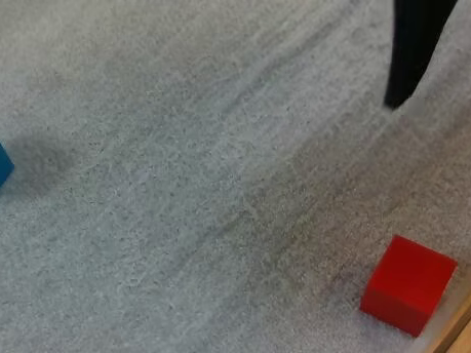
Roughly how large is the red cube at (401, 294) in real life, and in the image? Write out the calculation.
Actual size ≈ 5.3 cm
Endpoints: (388, 323), (425, 248)
Size in the image = √((425 - 388)² + (323 - 248)²) = 84 px
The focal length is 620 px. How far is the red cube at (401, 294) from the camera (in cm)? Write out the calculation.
Depth = focal length · actual size / size in the image = 620 · 5.3 / 84 = 39.1 cm
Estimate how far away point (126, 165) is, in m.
0.47
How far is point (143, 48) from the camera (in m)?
0.53
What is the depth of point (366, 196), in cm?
44.2
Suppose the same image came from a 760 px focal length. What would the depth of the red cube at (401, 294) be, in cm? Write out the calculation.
Depth = focal length · actual size / size in the image = 760 · 5.3 / 84 = 48.0 cm
